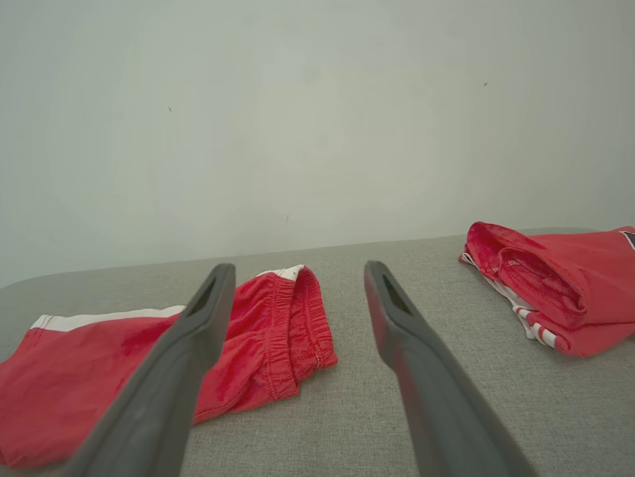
### Tell me the distance from the camera to pixel x=564, y=246. Answer in millimeters. Return JSON.
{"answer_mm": 313}

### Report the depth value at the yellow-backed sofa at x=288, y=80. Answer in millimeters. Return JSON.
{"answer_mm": null}

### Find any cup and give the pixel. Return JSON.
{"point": null}

